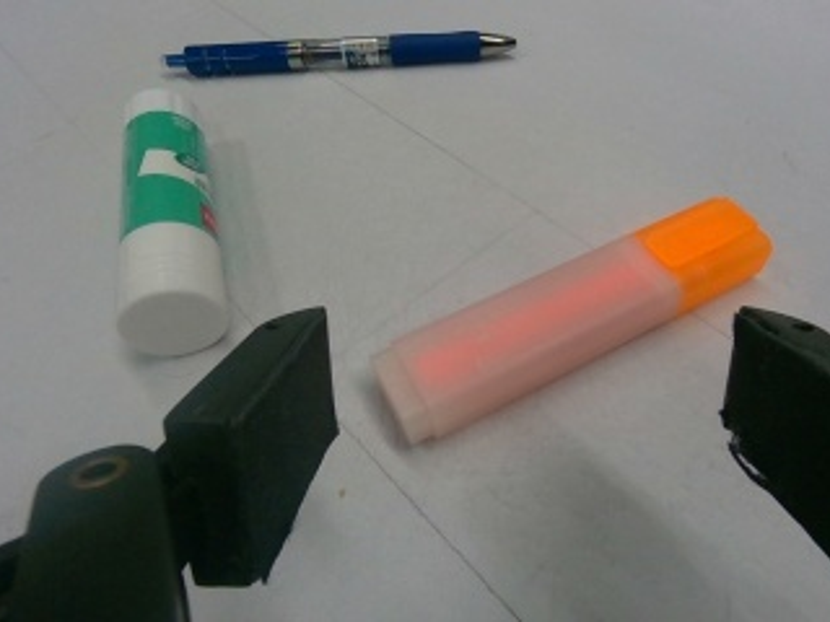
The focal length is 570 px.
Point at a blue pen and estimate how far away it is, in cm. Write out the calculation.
Pixel: (398, 50)
Edge pixels: (164, 62), (514, 44)
Size in the image = sqrt((514 - 164)^2 + (62 - 44)^2) = 350 px
Physical size ≈ 14.7 cm
Depth = focal length * physical size / size in the image = 570 * 14.7 / 350 = 23.9 cm
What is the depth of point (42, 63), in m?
0.25
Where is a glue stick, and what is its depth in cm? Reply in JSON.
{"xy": [172, 304], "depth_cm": 13.8}
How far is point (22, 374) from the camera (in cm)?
15.0
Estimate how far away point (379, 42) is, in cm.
23.8
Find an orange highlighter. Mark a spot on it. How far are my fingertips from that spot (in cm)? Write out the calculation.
Where the fingertips would meet: at (523, 343), depth ≈ 11.2 cm
Orange highlighter: at (462, 366), depth ≈ 13.5 cm
Ahead = object depth - fingertip depth = 13.5 - 11.2 = 2.3 cm
Right of the fingertips ≈ -1.3 cm
Down from the fingertips ≈ 0.7 cm
Straight-line distance = sqrt(ahead^2 + right^2 + down^2) = sqrt(2.3^2 + (-1.3)^2 + 0.7^2) = 2.7 cm
